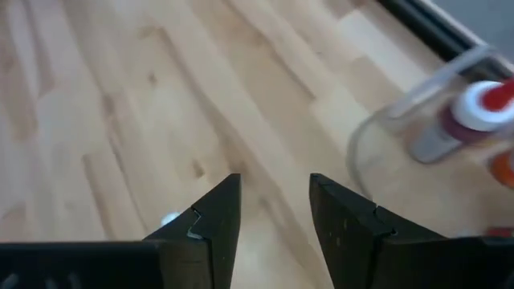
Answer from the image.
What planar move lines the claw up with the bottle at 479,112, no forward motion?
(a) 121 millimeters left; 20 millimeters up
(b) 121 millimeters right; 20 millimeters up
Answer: (b) 121 millimeters right; 20 millimeters up
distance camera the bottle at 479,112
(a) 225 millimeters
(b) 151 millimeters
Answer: (b) 151 millimeters
